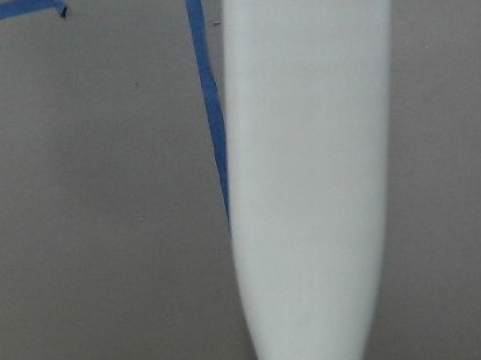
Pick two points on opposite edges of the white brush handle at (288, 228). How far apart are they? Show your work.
True span ≈ 3.6 cm
Edge pixels: (231, 228), (382, 228)
Span in pixels = 382 − 231 = 151 px
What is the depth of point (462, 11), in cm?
33.2
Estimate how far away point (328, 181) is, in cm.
12.0
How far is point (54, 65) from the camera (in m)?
0.347
